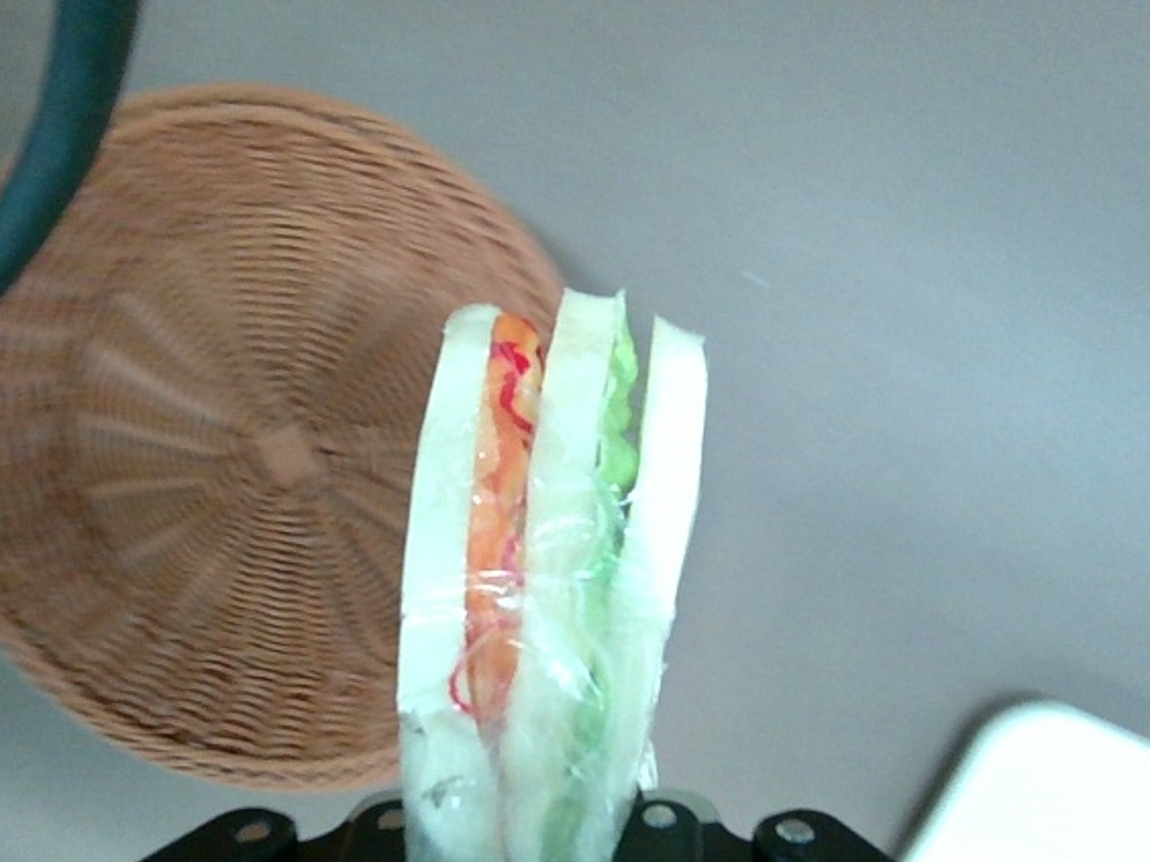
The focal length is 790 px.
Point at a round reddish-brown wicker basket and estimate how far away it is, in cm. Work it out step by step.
Position in the image: (198, 449)
Edges: (111, 738), (336, 104)
Size in pixels = sqrt((336 - 111)^2 + (738 - 104)^2) = 673 px
Physical size ≈ 28.5 cm
Distance = focal length * physical size / size in pixels = 790 * 28.5 / 673 = 33.5 cm
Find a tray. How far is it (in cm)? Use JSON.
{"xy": [1095, 836], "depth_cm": 39.1}
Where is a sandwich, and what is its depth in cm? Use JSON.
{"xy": [545, 612], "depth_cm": 11.0}
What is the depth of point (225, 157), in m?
0.31
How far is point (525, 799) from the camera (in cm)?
10.2
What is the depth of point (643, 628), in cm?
11.5
